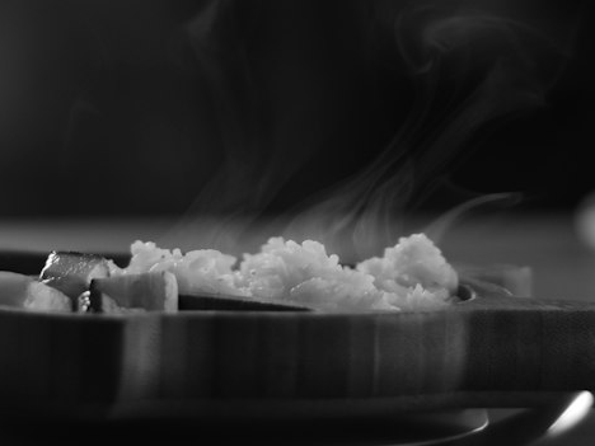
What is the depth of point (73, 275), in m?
0.711
